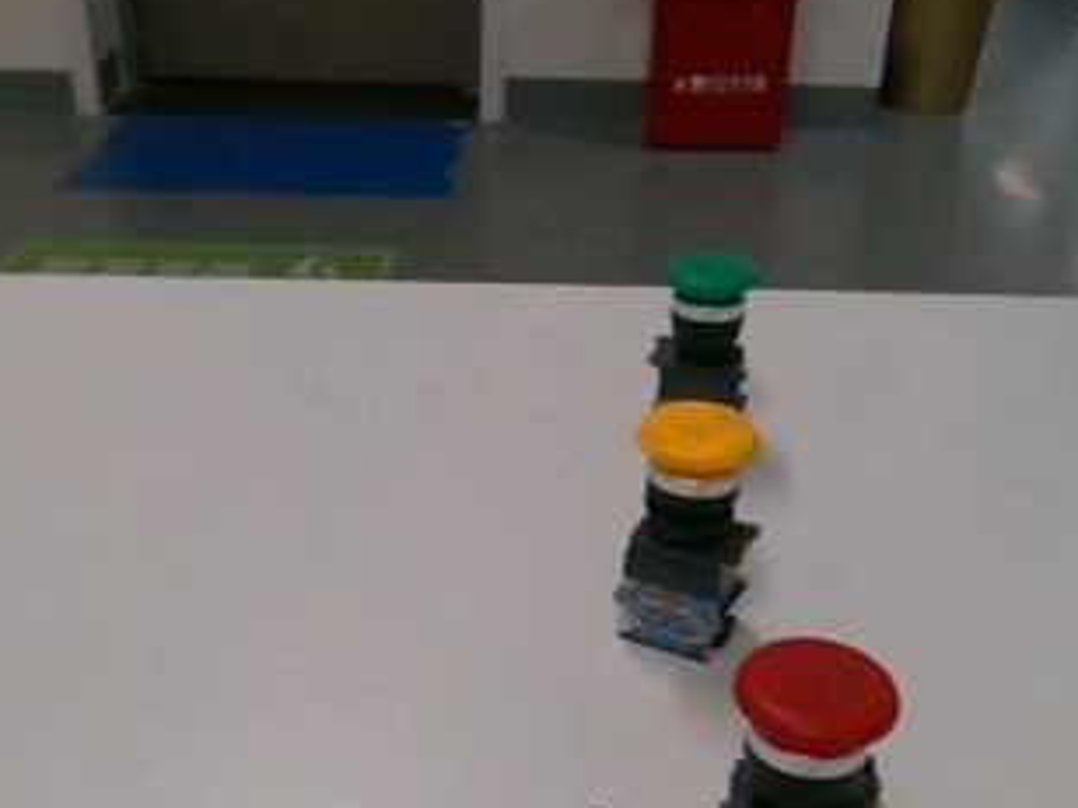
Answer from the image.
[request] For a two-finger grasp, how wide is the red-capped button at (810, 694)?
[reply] 3.7 cm
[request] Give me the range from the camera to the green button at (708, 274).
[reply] 54.6 cm
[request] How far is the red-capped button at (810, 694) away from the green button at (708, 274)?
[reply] 26.8 cm
